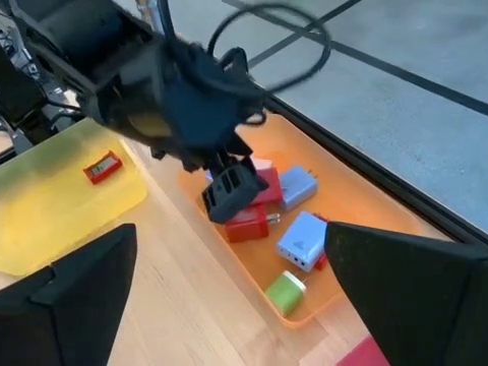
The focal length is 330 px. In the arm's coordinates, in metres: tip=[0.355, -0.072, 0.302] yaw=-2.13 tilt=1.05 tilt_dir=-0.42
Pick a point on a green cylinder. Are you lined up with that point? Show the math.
Green cylinder: pixel (288, 290)
Where the gripper would land if lowered vertically: below the image
Error right in the image ≈ 0.022 m
Error up in the image ≈ 0.084 m
Image right, in the arm's axes = (cos(yaw), sin(yaw)) = (cos(-2.13), sin(-2.13)) = (-0.531, -0.848)
Image up, in the arm's axes = (-sin(yaw), cos(yaw)) = (0.848, -0.531)
Move = error right × image right + error up × image up = 0.022 × (-0.531, -0.848) + 0.084 × (0.848, -0.531) = (0.060, -0.063) m
Goal = tip + move = (0.355, -0.072) + (0.060, -0.063) = (0.415, -0.135) m
Distance to move = √(0.060² + (-0.063)²) = 0.087 m
Lined up (within 0.02 m)? 0.087 ≥ 0.02, so no
